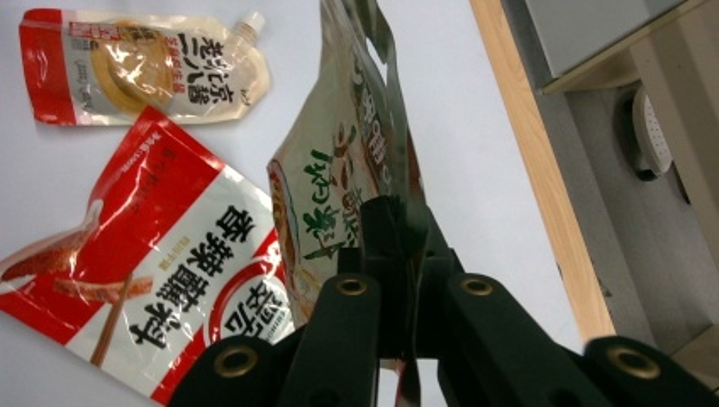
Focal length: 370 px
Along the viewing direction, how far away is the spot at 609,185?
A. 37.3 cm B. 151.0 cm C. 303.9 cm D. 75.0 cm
B
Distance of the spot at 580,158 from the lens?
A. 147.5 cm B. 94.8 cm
A
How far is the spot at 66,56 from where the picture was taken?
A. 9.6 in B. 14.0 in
A
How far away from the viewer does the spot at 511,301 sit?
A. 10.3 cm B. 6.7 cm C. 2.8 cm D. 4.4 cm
B
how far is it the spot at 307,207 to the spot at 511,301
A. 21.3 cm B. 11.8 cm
B
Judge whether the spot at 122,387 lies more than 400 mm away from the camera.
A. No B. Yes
A
